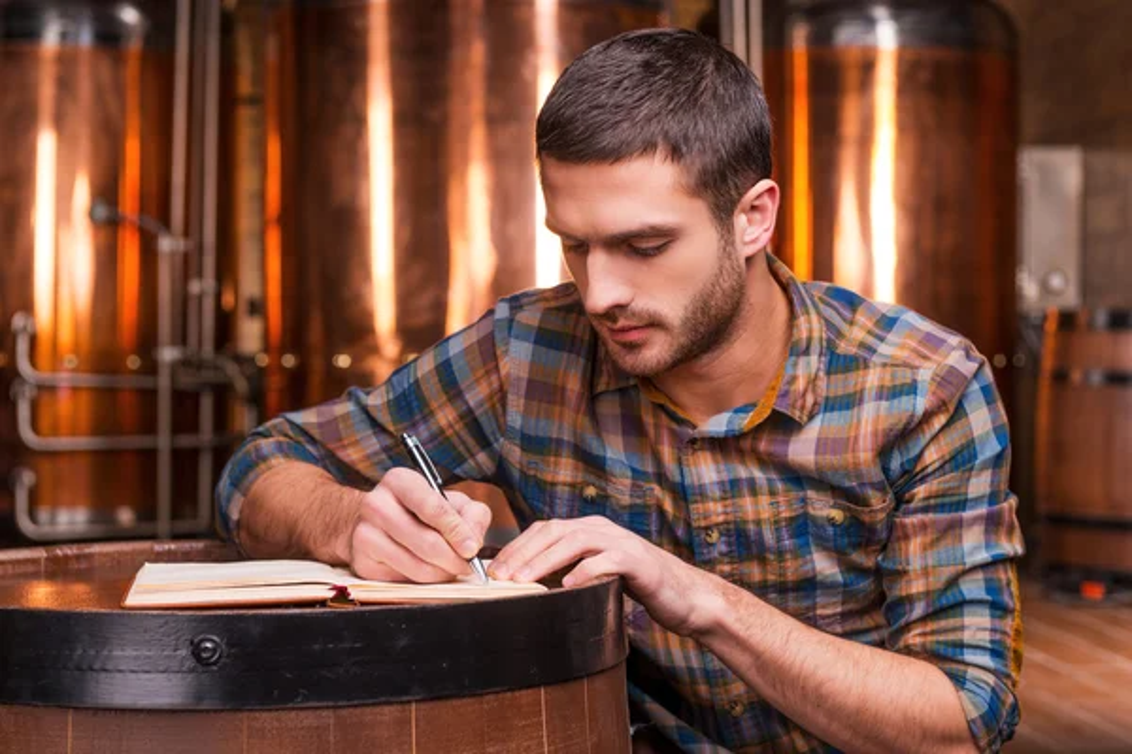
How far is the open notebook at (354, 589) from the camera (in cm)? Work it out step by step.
Edge pixels: (127, 592), (541, 584)
Actual size ≈ 36.4 cm
Apparent size = √((541 − 127)² + (592 − 584)²) = 414 px
Focal length ≈ 1650 px
Depth = focal length × actual size ÷ apparent size = 1650 × 36.4 ÷ 414 = 145.1 cm
